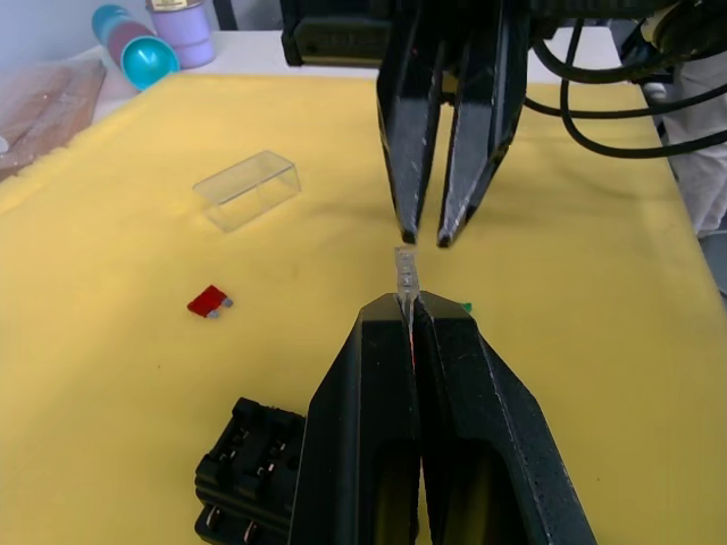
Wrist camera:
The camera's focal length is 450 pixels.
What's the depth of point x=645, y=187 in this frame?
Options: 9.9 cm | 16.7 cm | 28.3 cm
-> 28.3 cm
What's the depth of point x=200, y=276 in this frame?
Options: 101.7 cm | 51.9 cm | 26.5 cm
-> 26.5 cm
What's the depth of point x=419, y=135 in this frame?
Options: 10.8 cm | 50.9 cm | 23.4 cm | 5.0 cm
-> 10.8 cm
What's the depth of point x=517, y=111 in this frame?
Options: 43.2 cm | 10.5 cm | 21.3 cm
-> 10.5 cm
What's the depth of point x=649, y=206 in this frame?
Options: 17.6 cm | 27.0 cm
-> 27.0 cm
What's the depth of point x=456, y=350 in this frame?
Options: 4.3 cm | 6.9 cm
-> 6.9 cm
